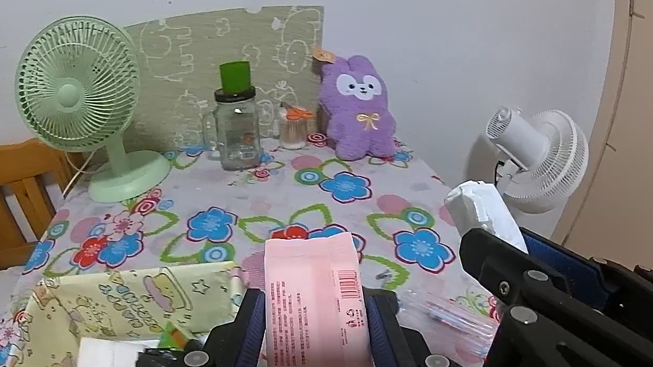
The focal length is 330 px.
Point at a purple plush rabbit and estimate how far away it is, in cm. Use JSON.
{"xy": [360, 110], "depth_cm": 57.3}
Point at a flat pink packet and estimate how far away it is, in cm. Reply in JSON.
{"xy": [318, 343], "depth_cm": 10.9}
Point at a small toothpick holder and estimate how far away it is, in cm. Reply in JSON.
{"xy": [295, 129], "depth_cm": 61.3}
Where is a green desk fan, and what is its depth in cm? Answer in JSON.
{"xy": [81, 95], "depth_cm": 34.1}
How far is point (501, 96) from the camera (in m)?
0.758
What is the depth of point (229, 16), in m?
0.527
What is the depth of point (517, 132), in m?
0.626
